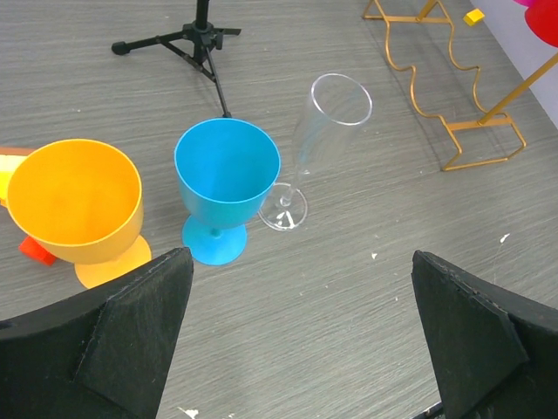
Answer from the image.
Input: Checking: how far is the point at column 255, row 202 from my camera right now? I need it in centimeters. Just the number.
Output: 30.4
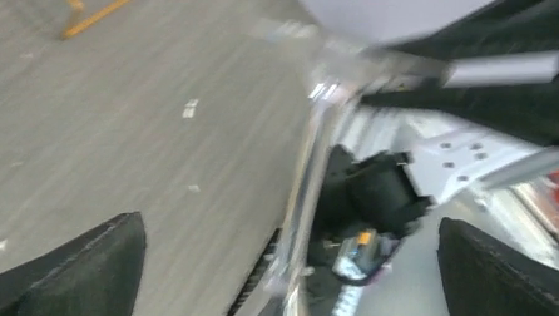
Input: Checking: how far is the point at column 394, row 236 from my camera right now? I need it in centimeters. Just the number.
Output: 54.7
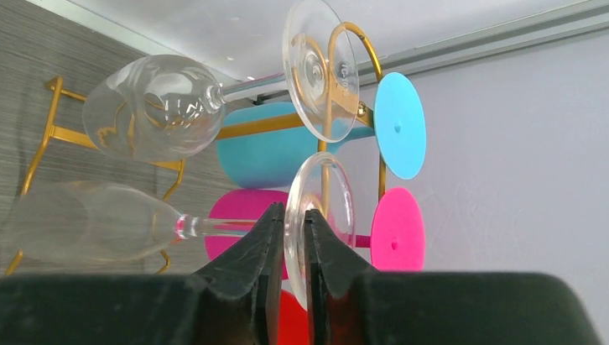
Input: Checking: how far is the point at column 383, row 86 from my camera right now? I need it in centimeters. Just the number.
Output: 24.6
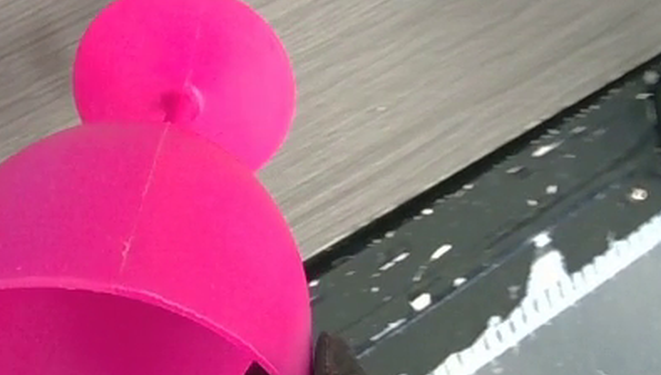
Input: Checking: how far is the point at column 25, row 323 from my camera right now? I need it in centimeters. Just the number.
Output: 15.1
